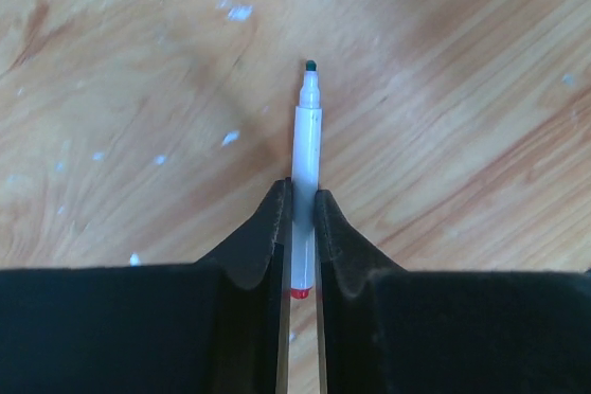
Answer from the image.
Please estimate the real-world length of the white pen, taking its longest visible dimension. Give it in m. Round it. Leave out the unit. 0.09
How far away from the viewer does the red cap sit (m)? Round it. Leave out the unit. 0.16
